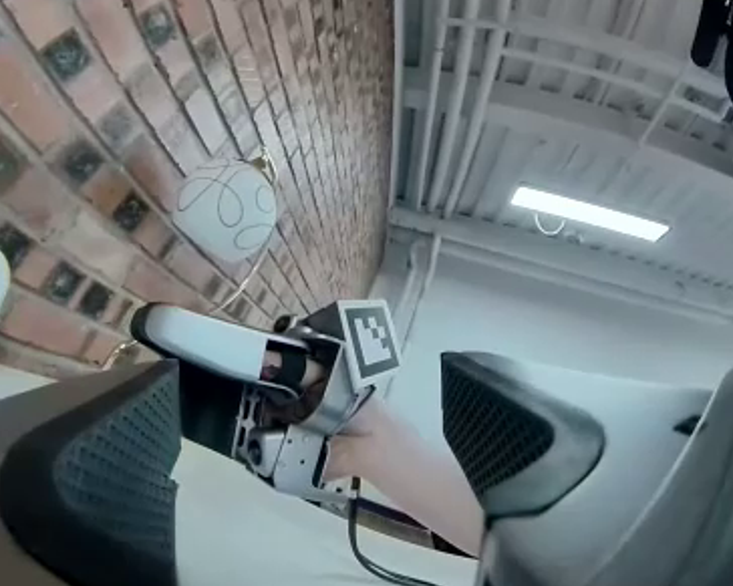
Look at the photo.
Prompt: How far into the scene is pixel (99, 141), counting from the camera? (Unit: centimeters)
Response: 22.6 centimeters

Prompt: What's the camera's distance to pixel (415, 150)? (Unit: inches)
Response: 95.6 inches

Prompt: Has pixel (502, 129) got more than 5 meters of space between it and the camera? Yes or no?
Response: No

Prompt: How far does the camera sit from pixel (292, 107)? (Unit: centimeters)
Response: 57.7 centimeters

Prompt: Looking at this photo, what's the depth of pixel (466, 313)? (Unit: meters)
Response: 3.111 meters

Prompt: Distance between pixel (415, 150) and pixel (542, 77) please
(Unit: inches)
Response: 45.6 inches

